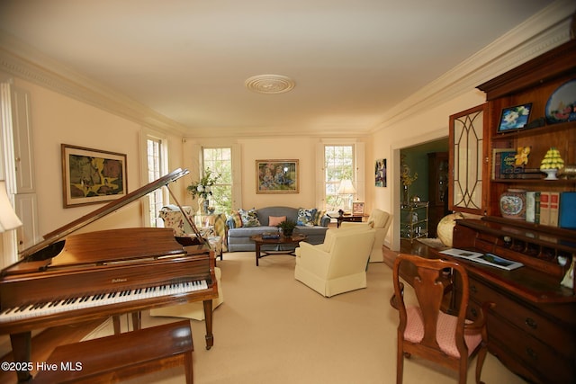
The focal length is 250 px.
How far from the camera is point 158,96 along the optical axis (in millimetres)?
3795

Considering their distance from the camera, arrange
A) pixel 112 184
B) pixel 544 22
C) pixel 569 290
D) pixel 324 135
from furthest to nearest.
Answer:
pixel 324 135 → pixel 112 184 → pixel 544 22 → pixel 569 290

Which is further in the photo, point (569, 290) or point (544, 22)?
point (544, 22)

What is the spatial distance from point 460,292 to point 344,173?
417 centimetres

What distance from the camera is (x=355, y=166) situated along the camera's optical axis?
6.25m

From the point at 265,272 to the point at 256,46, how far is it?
3.24m

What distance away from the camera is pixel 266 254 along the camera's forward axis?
4633 mm

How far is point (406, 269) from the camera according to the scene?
4.11 metres

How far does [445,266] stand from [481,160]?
4.98ft

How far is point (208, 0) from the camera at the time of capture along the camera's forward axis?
179 cm

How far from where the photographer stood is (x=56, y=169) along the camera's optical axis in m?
2.79

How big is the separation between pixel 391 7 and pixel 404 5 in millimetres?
94

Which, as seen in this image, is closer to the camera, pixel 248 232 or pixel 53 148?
pixel 53 148

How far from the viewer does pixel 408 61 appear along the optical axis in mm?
2766

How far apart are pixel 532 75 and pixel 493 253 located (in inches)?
59.1

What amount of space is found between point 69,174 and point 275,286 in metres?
2.91

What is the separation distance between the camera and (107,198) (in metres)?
3.54

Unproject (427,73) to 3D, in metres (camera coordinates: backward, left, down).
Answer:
(-3.07, -1.69, -1.45)

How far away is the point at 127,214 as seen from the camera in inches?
157

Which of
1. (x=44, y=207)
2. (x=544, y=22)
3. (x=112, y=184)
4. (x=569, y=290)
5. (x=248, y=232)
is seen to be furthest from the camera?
(x=248, y=232)

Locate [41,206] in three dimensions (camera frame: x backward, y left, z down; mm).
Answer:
(-2623, 2558, 150)

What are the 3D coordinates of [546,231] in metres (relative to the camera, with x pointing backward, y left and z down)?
(-1.77, -1.81, 0.28)

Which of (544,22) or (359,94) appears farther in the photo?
(359,94)
